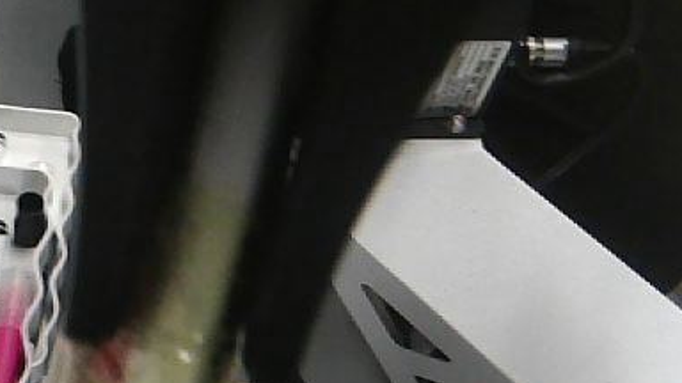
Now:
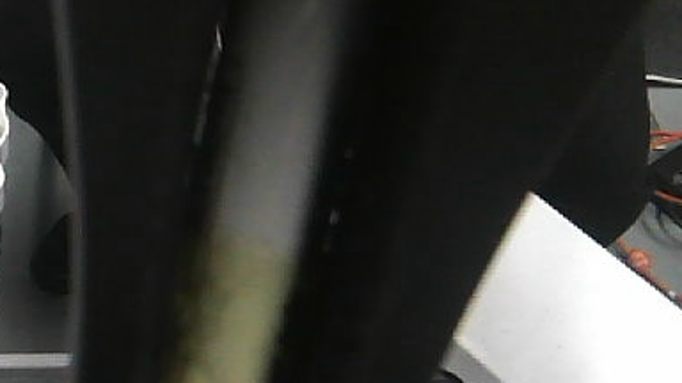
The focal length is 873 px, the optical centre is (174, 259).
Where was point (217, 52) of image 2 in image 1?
moved
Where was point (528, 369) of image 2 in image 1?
out of view
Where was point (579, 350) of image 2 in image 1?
out of view
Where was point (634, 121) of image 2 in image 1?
out of view
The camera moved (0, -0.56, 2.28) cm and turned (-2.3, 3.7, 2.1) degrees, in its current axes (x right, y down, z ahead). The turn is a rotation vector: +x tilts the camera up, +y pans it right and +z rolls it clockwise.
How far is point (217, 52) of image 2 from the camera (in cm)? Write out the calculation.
Match in image 1: it moved, so can't triangulate
Depth by eye ≈ 7.3 cm
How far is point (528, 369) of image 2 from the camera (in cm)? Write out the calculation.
Match in image 1: out of view, so can't triangulate
Depth by eye ≈ 43.2 cm
